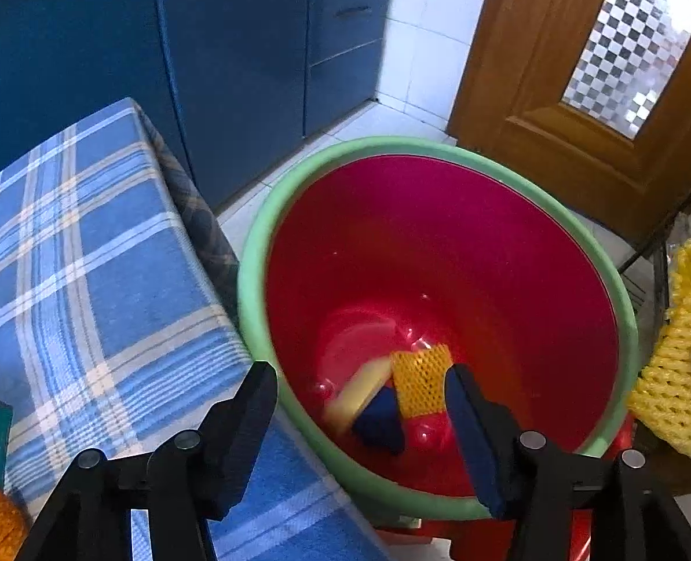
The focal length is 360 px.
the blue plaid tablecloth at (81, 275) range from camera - 0.149 meters
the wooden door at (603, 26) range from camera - 0.523 meters
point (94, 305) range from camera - 0.141 meters
